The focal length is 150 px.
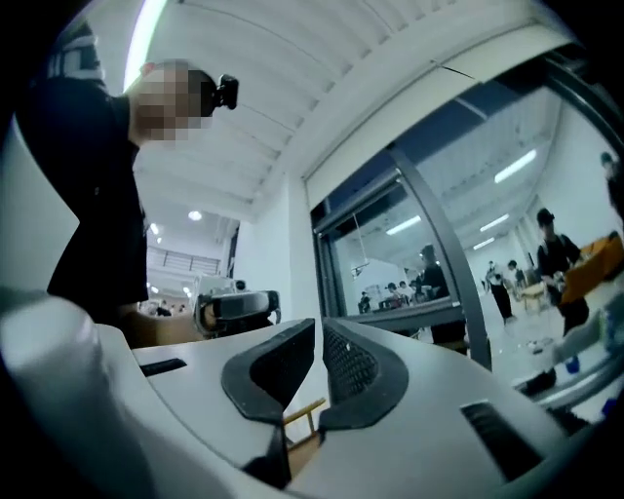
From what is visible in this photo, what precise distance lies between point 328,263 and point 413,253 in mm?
652

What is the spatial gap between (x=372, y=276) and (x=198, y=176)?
239.5 cm

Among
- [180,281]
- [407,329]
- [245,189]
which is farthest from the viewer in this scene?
[180,281]

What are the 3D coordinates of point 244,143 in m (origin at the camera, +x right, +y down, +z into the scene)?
(-0.801, -1.147, 1.346)

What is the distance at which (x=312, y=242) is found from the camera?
1245 mm

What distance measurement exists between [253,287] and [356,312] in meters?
1.19

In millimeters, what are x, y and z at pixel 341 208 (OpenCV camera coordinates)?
(193, -294, 1091)

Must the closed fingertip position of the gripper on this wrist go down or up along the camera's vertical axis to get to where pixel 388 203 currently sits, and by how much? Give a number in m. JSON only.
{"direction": "up", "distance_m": 0.329}

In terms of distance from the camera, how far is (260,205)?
6.412 ft

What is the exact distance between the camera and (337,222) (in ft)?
3.71

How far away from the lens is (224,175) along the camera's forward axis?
5.523 ft

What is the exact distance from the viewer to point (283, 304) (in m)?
0.98

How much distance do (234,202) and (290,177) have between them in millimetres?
1159

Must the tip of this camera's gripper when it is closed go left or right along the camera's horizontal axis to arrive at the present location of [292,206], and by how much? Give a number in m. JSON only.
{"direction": "left", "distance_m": 0.202}

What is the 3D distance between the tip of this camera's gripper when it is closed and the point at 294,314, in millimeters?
884

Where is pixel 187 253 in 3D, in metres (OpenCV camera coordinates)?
(-5.461, 0.306, 5.088)

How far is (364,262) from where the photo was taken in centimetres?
94.2

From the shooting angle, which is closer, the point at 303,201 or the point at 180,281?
the point at 303,201

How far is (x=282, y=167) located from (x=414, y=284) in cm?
165.3

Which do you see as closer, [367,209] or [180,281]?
[367,209]

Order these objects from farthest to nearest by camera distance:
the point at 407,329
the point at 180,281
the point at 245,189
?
the point at 180,281
the point at 245,189
the point at 407,329

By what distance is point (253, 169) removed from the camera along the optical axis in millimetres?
1679

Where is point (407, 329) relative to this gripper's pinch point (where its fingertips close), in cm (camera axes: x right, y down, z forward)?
(44.4, 34.9, 48.3)

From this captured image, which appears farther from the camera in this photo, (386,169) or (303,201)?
(303,201)

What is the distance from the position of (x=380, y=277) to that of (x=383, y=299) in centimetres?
13.2

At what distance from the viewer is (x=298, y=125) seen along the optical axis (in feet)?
4.20

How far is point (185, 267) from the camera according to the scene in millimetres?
4983
